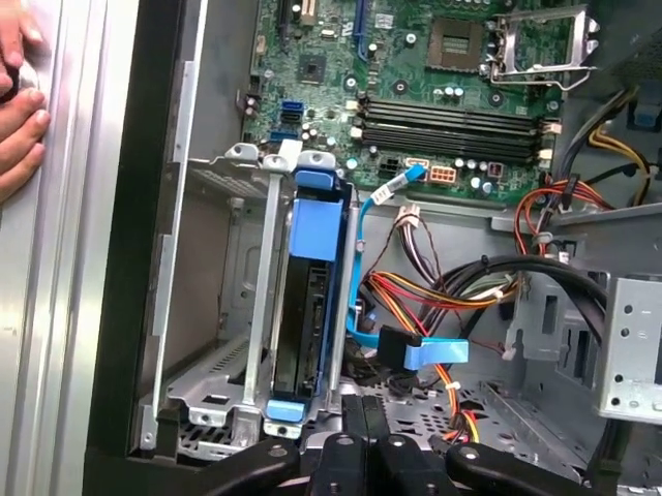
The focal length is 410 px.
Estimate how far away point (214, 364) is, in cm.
24.8
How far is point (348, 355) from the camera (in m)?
0.290
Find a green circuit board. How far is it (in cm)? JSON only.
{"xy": [308, 62], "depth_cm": 32.5}
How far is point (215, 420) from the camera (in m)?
0.188
